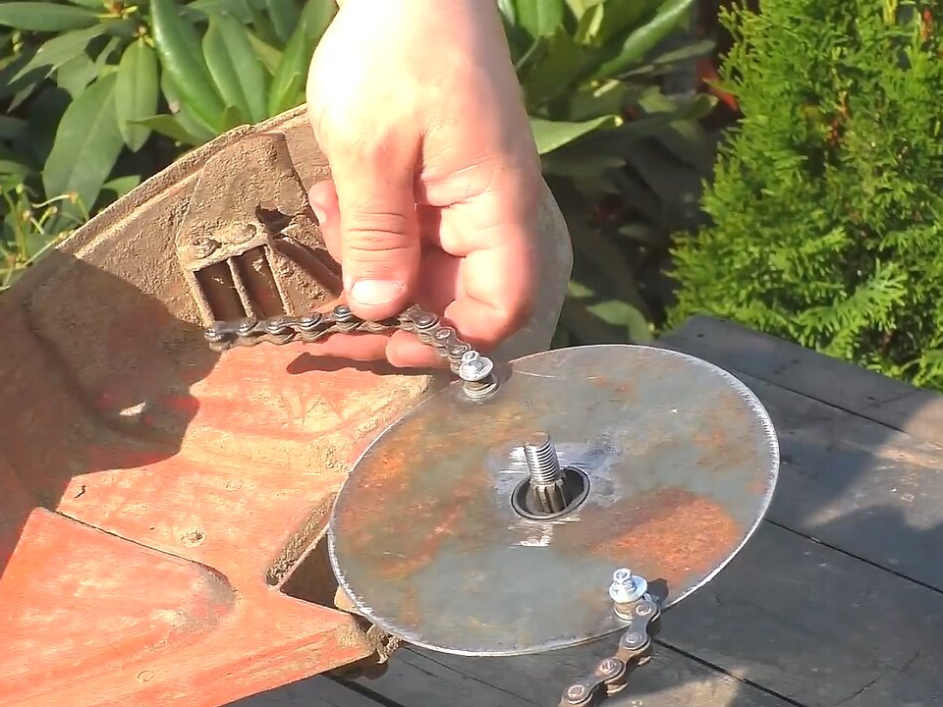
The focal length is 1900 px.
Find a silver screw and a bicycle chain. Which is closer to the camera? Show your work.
Silver screw: at (544, 473), depth ≈ 72.8 cm
Bicycle chain: at (352, 325), depth ≈ 89.3 cm
Compare the depths: 72.8 < 89.3
Closer to the camera: silver screw
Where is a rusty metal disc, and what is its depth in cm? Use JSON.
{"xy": [560, 568], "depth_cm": 70.8}
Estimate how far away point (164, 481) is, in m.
0.963
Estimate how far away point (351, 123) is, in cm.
84.8
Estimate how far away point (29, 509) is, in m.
0.944
